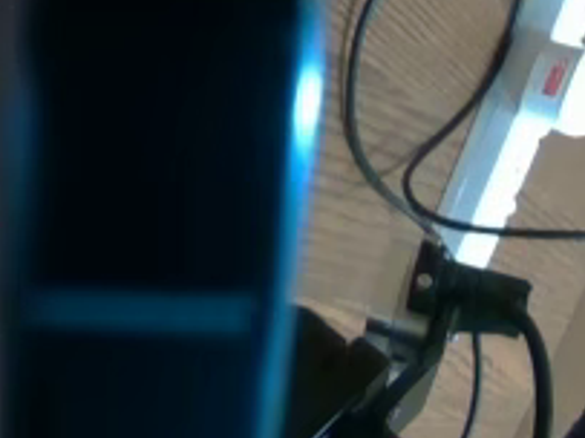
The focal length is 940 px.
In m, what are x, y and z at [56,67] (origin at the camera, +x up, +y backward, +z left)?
(0.007, -0.042, 0.011)

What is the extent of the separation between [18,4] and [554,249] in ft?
2.897

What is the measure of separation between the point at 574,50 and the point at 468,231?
124 millimetres

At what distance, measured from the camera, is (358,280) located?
1.880 feet

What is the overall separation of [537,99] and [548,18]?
5.4 cm

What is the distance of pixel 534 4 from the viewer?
0.609 metres

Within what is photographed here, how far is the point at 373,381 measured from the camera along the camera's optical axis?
0.327 m

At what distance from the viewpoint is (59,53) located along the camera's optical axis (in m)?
0.041

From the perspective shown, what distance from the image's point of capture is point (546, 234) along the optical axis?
826 millimetres

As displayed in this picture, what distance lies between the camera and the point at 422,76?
21.18 inches

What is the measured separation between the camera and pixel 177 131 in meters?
0.044

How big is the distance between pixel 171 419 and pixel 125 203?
1.3 centimetres

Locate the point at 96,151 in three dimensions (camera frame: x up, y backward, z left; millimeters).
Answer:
(3, -43, 9)

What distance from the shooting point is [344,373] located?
326mm

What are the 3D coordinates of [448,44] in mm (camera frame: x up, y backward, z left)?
(98, -549, -83)

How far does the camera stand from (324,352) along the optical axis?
0.332 metres
